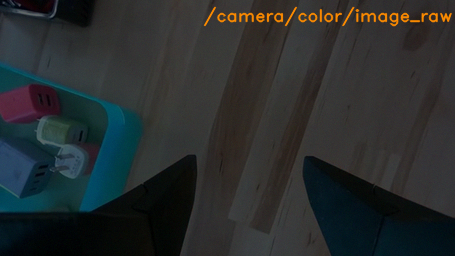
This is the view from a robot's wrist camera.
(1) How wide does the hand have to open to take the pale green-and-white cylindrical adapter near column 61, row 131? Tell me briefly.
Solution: I'd put it at 3.0cm.
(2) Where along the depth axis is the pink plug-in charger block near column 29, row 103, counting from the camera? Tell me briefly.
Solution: Looks like 23.2cm.
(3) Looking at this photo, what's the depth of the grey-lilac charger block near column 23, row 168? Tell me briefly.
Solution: It's 23.8cm away.
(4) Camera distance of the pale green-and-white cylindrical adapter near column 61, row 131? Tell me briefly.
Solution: The depth is 23.0cm.
